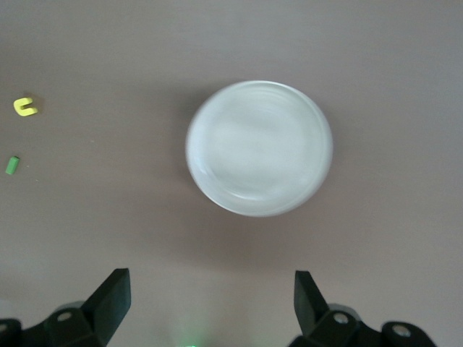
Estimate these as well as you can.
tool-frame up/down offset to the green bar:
48 mm up
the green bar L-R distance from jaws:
326 mm to the left
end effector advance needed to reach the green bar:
274 mm
